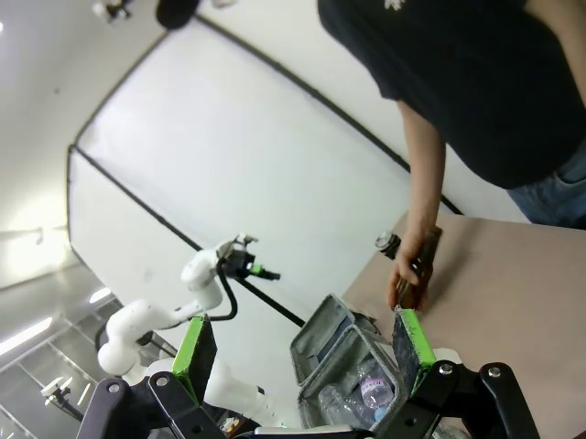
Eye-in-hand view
camera-to-spot at pixel <118, 177> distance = 1.43 m
the spot at pixel <71, 163> depth beyond the spot at pixel <208, 284> = 0.36 m
deeper object, the spot at pixel <67, 256> vs the spot at pixel <90, 225> = the spot at pixel <67, 256>
